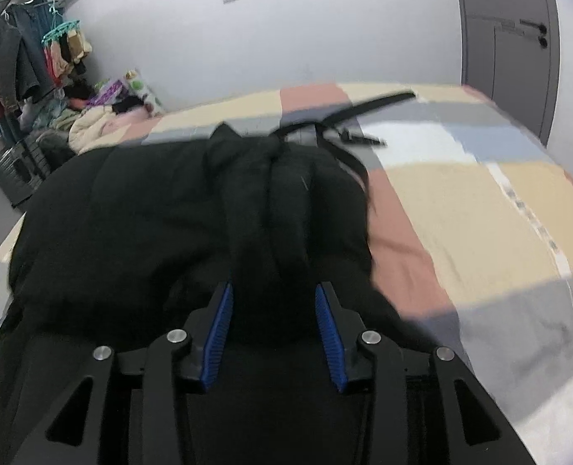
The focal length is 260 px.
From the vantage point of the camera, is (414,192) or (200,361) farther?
(414,192)

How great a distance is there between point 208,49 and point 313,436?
194.1cm

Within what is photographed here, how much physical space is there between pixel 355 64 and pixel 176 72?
1268 millimetres

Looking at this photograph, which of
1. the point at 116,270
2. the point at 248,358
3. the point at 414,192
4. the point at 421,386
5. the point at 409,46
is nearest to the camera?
the point at 421,386

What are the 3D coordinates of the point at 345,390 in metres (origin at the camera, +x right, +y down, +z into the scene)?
(0.017, 0.045, 0.062)

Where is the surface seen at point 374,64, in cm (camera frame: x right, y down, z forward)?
(59.5, -109.6, 135.9)

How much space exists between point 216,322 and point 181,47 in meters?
1.970

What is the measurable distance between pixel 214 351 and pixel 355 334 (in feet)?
0.154

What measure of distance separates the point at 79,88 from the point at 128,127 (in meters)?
1.397

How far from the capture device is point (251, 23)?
48.78 inches

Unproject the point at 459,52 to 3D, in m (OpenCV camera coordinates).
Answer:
(1.213, -1.208, 1.123)

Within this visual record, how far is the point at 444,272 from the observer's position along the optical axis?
23.6 cm

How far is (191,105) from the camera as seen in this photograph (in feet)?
5.576

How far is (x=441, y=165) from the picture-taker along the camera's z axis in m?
0.358

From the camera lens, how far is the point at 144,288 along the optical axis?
0.148 m

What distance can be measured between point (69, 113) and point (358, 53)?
2.180 meters

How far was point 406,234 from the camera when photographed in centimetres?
28.1

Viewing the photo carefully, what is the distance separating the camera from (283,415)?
14.0 centimetres

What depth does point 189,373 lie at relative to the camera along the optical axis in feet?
0.199

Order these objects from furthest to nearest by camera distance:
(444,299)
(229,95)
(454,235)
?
(229,95) → (454,235) → (444,299)

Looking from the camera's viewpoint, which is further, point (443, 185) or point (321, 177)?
point (443, 185)

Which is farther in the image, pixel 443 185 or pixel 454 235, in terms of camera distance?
pixel 443 185

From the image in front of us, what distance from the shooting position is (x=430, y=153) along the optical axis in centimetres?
38.4
